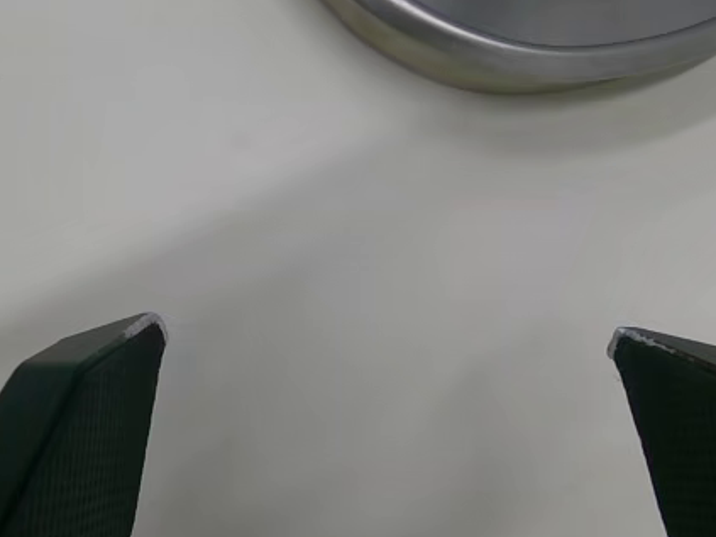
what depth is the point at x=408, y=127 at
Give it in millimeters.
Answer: Roughly 157 millimeters
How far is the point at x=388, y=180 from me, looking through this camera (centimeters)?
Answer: Roughly 15.4 centimeters
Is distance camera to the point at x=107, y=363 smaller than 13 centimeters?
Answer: Yes
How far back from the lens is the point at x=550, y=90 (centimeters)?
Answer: Roughly 16.5 centimeters
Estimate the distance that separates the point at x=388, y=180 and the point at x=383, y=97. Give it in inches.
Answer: Roughly 0.8 inches
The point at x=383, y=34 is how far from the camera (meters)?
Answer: Roughly 0.155 meters
